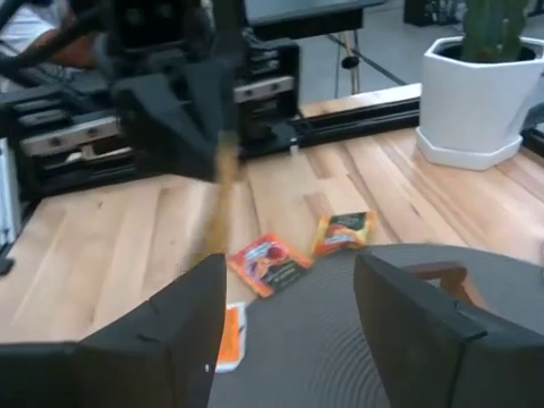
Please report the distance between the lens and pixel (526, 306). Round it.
12in

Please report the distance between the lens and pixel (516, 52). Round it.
17in

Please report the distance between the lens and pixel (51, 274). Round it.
17in

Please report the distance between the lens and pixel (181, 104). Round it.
8in

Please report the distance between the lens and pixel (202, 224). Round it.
18in

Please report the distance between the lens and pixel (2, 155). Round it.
20in

